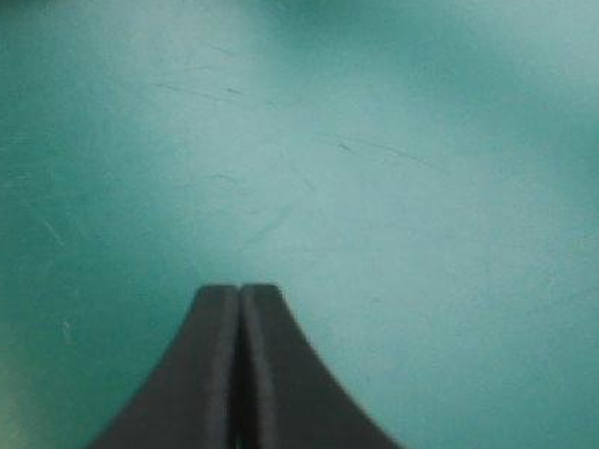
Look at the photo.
Which is nearer to us in this shot, the surface at (x=150, y=102) or the surface at (x=108, y=445)?

The surface at (x=108, y=445).

In this photo, does the surface at (x=249, y=66) lie less than 85 cm from the point the shot was taken from?

Yes.

does the camera sit more than 69 cm from the surface at (x=147, y=195)

No.

Camera distance of the surface at (x=515, y=106)?

35.8 cm.

how far the surface at (x=150, y=102) from the surface at (x=130, y=364)

12.1 cm.

